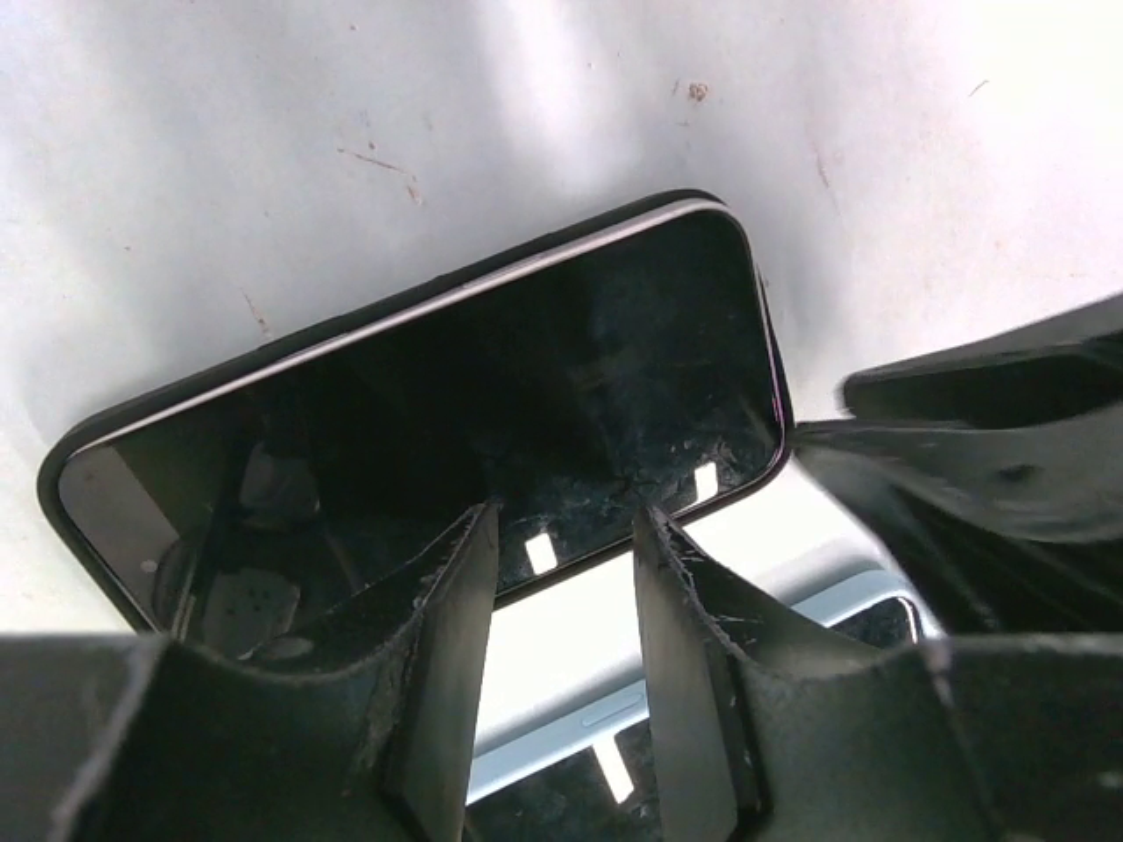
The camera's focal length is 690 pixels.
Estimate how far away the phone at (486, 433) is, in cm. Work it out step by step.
Real size ≈ 15.1 cm
Edge pixels: (101, 583), (769, 325)
Size in pixels = √((769 - 101)² + (583 - 325)²) = 716 px
Distance from the camera = focal length × real size / size in pixels = 690 × 15.1 / 716 = 14.6 cm
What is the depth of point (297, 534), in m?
0.146
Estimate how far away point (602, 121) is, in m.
0.145
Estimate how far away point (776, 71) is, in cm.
15.1
